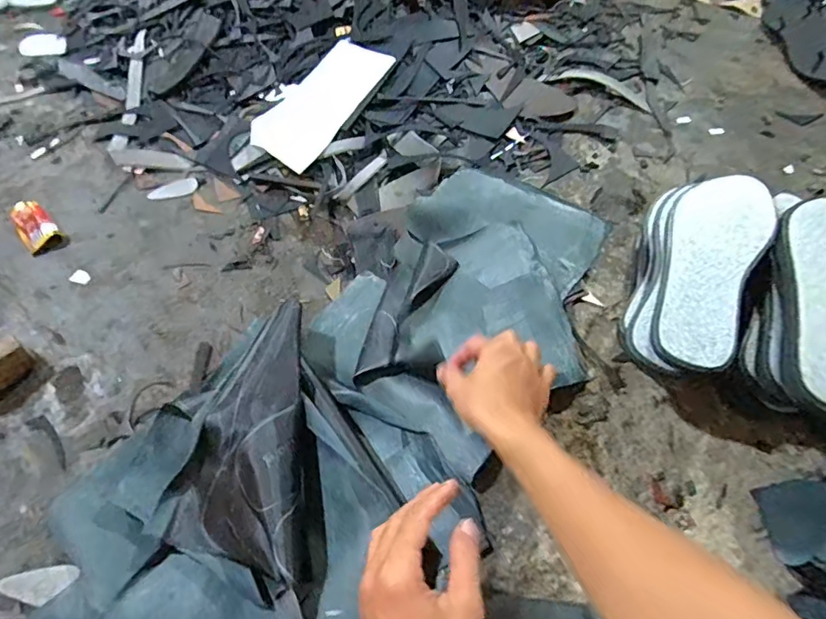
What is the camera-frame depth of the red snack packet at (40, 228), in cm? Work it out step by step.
Opposite edges: (17, 202), (50, 249)
True size across the view ≈ 8.4 cm
Size in pixels = sqrt((50 - 17)^2 + (249 - 202)^2) = 57 px
Focal length ≈ 510 px
Distance from the camera = focal length * true size / size in pixels = 510 * 8.4 / 57 = 75.2 cm
